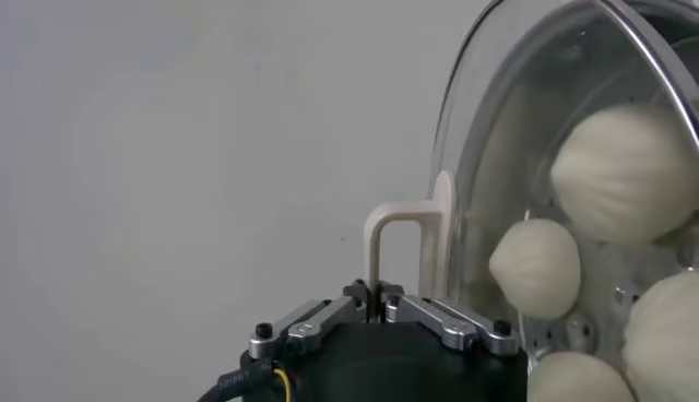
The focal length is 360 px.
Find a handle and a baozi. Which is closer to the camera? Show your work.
Handle: at (430, 212), depth ≈ 23.5 cm
Baozi: at (535, 260), depth ≈ 27.2 cm
Comparison: 23.5 < 27.2
Closer to the camera: handle
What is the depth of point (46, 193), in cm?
50.2
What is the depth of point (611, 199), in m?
0.19
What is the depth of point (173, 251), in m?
0.51
